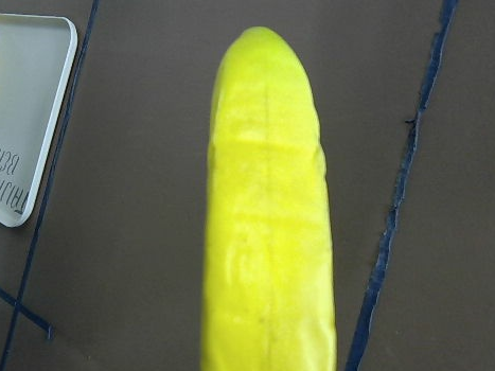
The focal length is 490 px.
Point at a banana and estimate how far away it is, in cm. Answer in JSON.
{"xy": [269, 341], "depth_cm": 11.1}
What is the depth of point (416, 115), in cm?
33.8
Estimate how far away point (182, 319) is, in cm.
43.7
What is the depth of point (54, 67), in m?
0.617
